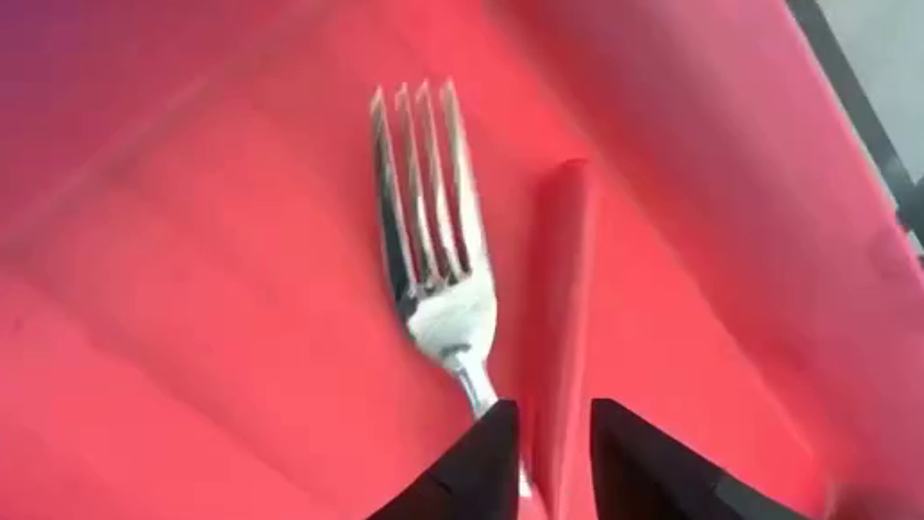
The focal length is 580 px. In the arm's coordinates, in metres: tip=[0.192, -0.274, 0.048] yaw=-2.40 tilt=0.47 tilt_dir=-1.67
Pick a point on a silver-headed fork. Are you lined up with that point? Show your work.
Silver-headed fork: pixel (429, 229)
Going straight down, the gripper lands at: (486, 385)
Error right in the image ≈ -0.014 m
Error up in the image ≈ 0.039 m
Image right, in the arm's axes = (cos(yaw), sin(yaw)) = (cos(-2.40), sin(-2.40)) = (-0.737, -0.675)
Image up, in the arm's axes = (-sin(yaw), cos(yaw)) = (0.675, -0.737)
Move = error right * image right + error up * image up = -0.014 * (-0.737, -0.675) + 0.039 * (0.675, -0.737) = (0.037, -0.019) m
Target = tip + move = (0.192, -0.274) + (0.037, -0.019) = (0.229, -0.293) m
Length of the move = sqrt(0.037^2 + (-0.019)^2) = 0.042 m
Lined up (within 0.02 m)? 0.042 >= 0.02, so no
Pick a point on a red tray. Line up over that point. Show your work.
Red tray: pixel (172, 354)
Going straight down, the gripper lands at: (486, 385)
Error right in the image ≈ -0.073 m
Error up in the image ≈ 0.009 m
Image right, in the arm's axes = (cos(yaw), sin(yaw)) = (cos(-2.40), sin(-2.40)) = (-0.737, -0.675)
Image up, in the arm's axes = (-sin(yaw), cos(yaw)) = (0.675, -0.737)
Move = error right * image right + error up * image up = -0.073 * (-0.737, -0.675) + 0.009 * (0.675, -0.737) = (0.060, 0.043) m
Target = tip + move = (0.192, -0.274) + (0.060, 0.043) = (0.252, -0.231) m
Length of the move = sqrt(0.060^2 + 0.043^2) = 0.074 m
Lined up before moving (within 0.02 m)? 0.074 >= 0.02, so no
